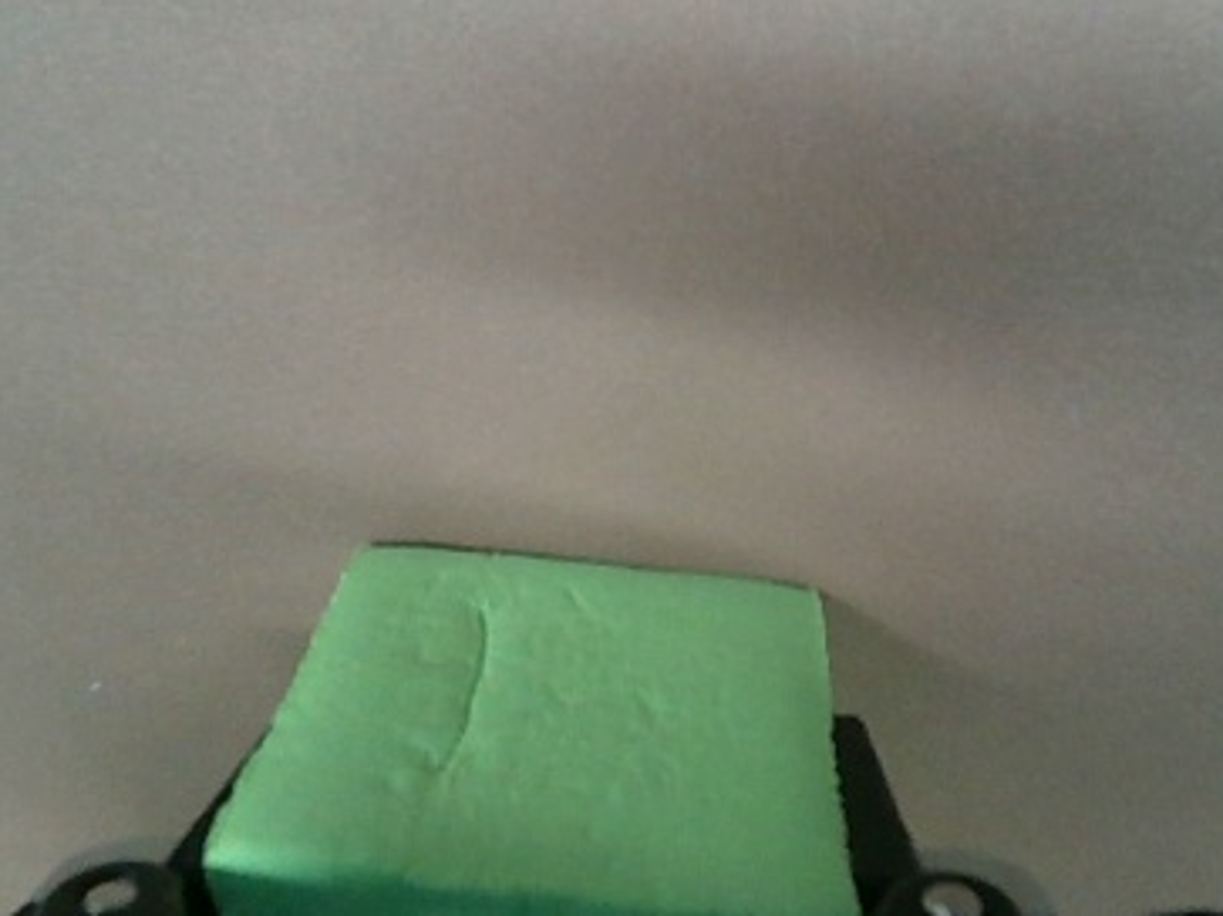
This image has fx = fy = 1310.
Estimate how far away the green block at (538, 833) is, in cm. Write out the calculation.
True span: about 5.8 cm
Edge pixels: (213, 833), (840, 833)
Apparent span = 840 - 213 = 627 px
Distance from the camera = focal length * true span / apparent span = 1310 * 5.8 / 627 = 12.1 cm
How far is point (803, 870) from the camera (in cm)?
11.9
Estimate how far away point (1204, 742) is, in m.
0.170
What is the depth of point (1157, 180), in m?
0.148
